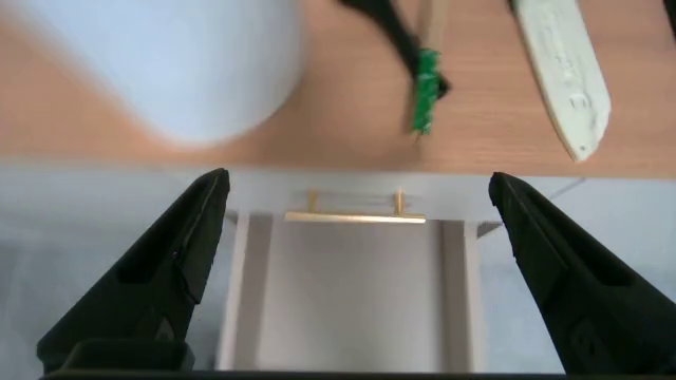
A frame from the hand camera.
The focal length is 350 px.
- camera depth of the green-tipped wooden stick @ <427, 78>: 246 millimeters
- estimated 3D distance, the spot at pixel <337, 149> to the green-tipped wooden stick @ <427, 78>: 82 millimeters
- the spot at pixel <337, 149> depth (from camera): 264 millimeters
- depth at the spot at pixel <548, 95>: 259 millimeters
- camera depth of the spot at pixel <617, 41>: 269 millimeters
- the spot at pixel <652, 175> or the spot at pixel <98, 124> in front: The spot at pixel <652, 175>
- line length the spot at pixel <617, 41> to the spot at pixel <652, 175>: 108 millimeters
- the spot at pixel <636, 148> camera range: 249 millimeters
